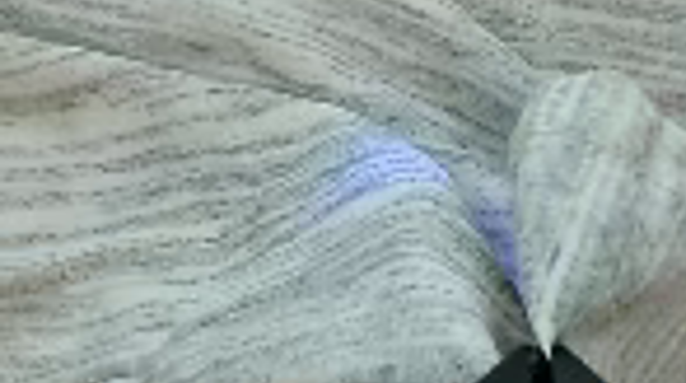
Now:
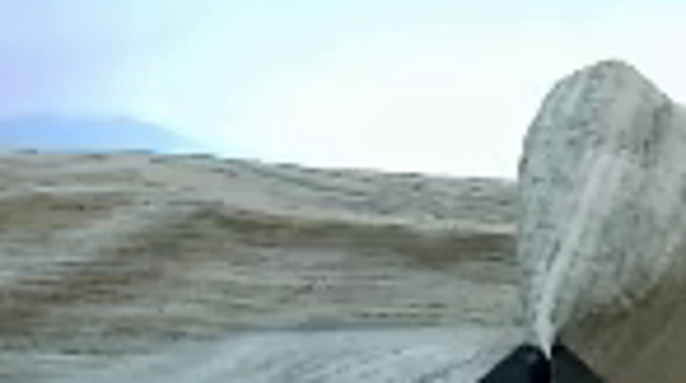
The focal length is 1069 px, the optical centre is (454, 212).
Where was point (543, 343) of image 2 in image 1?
moved
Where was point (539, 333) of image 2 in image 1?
moved
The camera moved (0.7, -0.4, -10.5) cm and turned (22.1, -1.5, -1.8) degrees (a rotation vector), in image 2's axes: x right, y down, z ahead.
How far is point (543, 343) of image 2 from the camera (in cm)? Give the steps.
In image 1: it moved, so can't triangulate
Depth ≈ 16.4 cm
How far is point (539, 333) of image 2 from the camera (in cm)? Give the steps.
In image 1: it moved, so can't triangulate
Depth ≈ 16.7 cm
